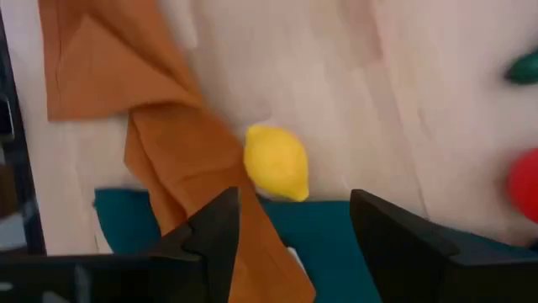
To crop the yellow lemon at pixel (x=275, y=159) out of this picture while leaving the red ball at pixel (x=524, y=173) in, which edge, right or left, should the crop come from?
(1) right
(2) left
2
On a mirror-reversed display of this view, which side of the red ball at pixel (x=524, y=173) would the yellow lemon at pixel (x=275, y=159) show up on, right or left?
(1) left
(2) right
2
